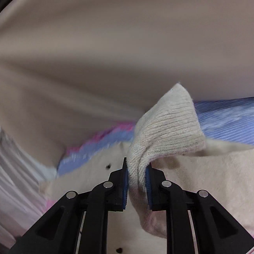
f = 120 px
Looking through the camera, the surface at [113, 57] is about 7 inches away.
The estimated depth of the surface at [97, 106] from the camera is 16 inches.
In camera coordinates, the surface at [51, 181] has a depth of 23 inches.
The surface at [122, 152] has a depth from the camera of 14 inches.
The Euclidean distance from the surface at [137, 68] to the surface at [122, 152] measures 10 inches.
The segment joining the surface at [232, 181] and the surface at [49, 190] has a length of 33 inches.
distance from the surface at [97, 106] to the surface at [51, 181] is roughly 23 inches
